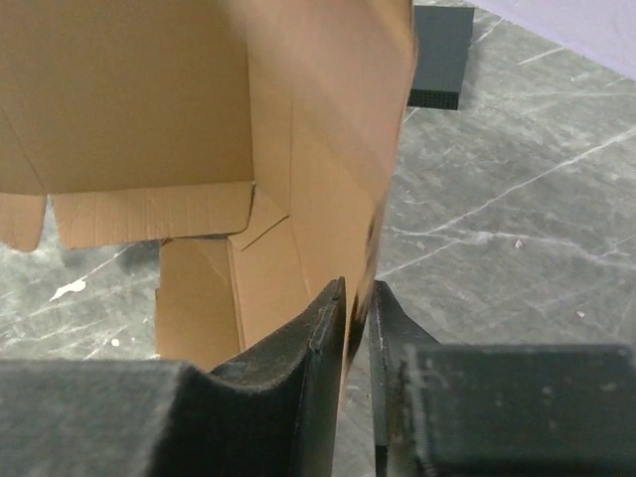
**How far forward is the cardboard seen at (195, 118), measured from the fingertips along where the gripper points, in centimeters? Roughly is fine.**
21

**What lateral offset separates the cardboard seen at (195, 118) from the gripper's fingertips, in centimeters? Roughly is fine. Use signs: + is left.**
+14

